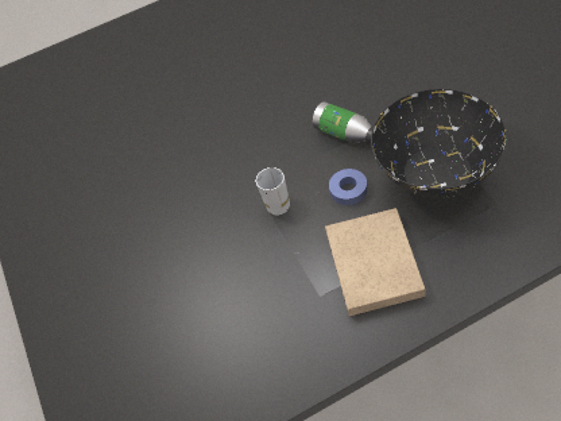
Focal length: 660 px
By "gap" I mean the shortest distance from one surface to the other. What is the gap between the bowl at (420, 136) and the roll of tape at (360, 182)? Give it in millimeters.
46 millimetres
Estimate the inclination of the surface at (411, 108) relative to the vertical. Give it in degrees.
23°
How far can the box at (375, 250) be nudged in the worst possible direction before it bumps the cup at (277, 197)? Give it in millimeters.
92 millimetres
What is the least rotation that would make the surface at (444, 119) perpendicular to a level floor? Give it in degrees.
33°
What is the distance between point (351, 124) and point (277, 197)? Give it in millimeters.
207 millimetres
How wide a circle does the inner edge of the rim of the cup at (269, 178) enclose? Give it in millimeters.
48 millimetres
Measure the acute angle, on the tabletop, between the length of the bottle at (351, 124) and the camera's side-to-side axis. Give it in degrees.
35°
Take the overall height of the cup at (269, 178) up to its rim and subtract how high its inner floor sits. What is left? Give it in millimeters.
76 millimetres
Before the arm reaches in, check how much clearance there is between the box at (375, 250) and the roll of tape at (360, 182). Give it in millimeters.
49 millimetres
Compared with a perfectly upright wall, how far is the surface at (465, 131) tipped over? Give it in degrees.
35°
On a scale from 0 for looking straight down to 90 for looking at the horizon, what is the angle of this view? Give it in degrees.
38°
